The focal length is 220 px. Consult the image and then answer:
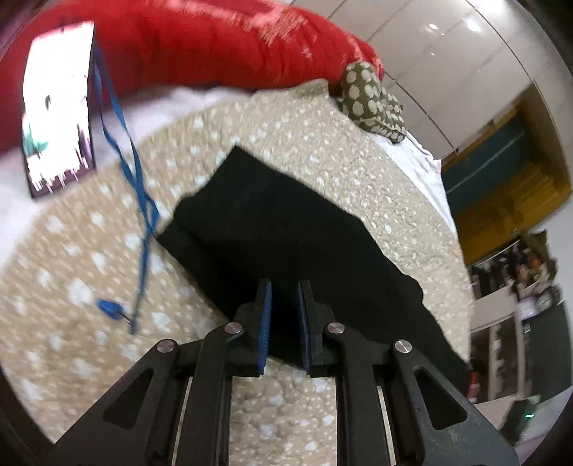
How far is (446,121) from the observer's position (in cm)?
142.0

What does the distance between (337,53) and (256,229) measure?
596 mm

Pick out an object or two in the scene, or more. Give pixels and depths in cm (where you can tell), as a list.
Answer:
- big red cushion [201,47]
- black pants [287,229]: 16.9 cm
- lit screen [57,108]
- blue lanyard [125,172]: 15.5 cm

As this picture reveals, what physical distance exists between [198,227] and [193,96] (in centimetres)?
21.1

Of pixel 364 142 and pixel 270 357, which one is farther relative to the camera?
pixel 364 142

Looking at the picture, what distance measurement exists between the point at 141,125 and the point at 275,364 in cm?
28.4

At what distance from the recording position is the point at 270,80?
34.8 cm

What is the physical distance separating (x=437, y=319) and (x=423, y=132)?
1992 millimetres

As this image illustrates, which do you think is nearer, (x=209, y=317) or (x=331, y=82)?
(x=209, y=317)

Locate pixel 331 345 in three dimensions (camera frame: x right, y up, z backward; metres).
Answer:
(0.017, -0.040, -0.071)

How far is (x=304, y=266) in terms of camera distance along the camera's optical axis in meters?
0.164

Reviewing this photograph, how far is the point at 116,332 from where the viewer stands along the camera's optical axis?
101 mm

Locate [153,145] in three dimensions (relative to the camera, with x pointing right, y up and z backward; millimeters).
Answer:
(-134, 92, -186)

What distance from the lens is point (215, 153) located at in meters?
0.221

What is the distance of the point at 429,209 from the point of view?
22.47 inches

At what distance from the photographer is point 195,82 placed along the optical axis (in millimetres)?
250

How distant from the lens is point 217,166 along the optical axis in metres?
0.218

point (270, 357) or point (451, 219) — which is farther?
point (451, 219)
